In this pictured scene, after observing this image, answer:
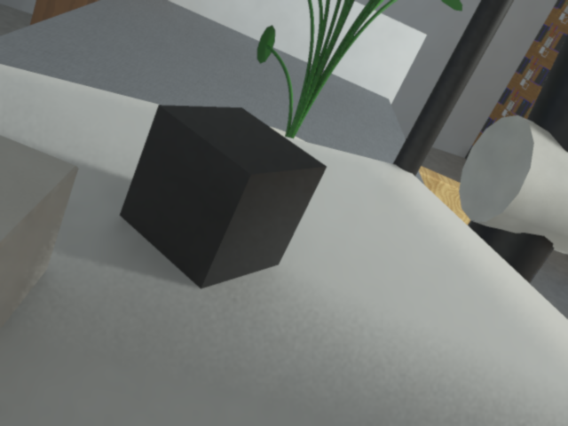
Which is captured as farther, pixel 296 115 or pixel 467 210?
pixel 296 115

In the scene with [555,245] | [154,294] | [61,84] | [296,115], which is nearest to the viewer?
[154,294]

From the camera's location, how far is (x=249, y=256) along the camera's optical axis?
237 mm

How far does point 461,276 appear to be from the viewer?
1.084 feet

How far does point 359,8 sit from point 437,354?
139.8 centimetres

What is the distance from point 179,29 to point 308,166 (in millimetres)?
1177

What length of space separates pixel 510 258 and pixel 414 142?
0.578 ft

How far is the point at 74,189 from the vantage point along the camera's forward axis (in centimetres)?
24.6

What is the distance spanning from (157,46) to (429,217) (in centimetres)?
87.2

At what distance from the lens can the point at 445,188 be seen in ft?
5.187

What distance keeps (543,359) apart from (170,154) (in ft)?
0.621

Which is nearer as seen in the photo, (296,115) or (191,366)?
(191,366)

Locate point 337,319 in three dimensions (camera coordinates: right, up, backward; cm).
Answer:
(2.0, -4.1, -24.3)

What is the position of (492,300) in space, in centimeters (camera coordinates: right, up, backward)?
(10.5, -4.4, -32.0)

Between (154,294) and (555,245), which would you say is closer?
(154,294)

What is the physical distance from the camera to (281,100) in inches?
46.30

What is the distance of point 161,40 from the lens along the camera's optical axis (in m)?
1.195

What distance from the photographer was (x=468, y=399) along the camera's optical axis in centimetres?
23.2

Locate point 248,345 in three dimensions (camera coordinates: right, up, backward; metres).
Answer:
(-0.011, -0.043, -0.206)

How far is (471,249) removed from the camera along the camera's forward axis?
1.221ft

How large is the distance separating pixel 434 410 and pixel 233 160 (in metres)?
0.109

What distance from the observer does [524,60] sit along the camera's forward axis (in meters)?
4.221

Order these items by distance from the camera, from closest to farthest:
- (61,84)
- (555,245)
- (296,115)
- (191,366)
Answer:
(191,366) < (61,84) < (555,245) < (296,115)
